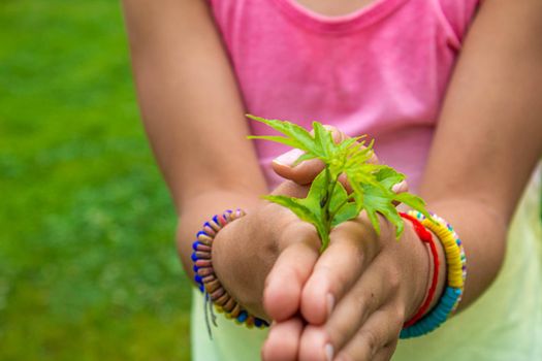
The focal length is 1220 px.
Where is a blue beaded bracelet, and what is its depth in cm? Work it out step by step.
Location: (212, 279)
Opposite edges: (205, 222), (228, 318)
Apparent span = sqrt((228 - 205)^2 + (318 - 222)^2) = 99 px
Physical span ≈ 4.6 cm
Distance = focal length * physical span / apparent span = 1220 * 4.6 / 99 = 56.7 cm
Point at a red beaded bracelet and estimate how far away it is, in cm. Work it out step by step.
Location: (436, 263)
Opposite edges: (417, 220), (422, 316)
Apparent span = sqrt((422 - 417)^2 + (316 - 220)^2) = 96 px
Physical span ≈ 4.2 cm
Distance = focal length * physical span / apparent span = 1220 * 4.2 / 96 = 53.4 cm
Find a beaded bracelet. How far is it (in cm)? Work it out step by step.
Location: (451, 276)
Opposite edges: (433, 330), (448, 224)
Apparent span = sqrt((448 - 433)^2 + (330 - 224)^2) = 107 px
Physical span ≈ 4.9 cm
Distance = focal length * physical span / apparent span = 1220 * 4.9 / 107 = 55.9 cm
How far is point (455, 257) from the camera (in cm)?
54.9
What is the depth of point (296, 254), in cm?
46.3
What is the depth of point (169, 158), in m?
0.659
